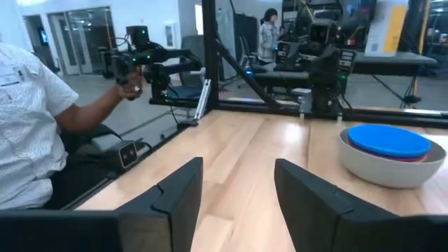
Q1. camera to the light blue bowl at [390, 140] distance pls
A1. 40.0 cm or so.

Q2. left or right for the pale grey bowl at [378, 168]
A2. Right.

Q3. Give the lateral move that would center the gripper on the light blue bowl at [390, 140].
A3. Should be 28.7 cm right.

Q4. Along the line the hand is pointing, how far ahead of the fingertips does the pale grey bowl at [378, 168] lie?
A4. Approx. 23.4 cm.

